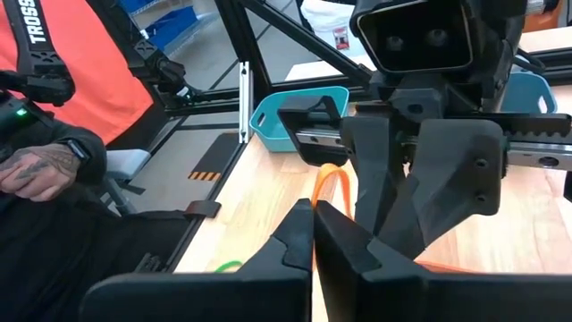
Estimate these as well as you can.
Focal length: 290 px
What's the depth of the surface at x=73, y=72 in this frame? Reply in plain English. Answer: From the lens, the surface at x=73, y=72 is about 170.5 centimeters away.
Who is nearer to the camera, the surface at x=352, y=297 or the surface at x=98, y=127? Reply in plain English. Answer: From the camera's viewpoint, the closer of the surface at x=352, y=297 and the surface at x=98, y=127 is the surface at x=352, y=297.
Checking: how far is the surface at x=154, y=131 from my camera right now? Reply in plain English. Answer: The distance from the camera to the surface at x=154, y=131 is 226.9 centimeters.
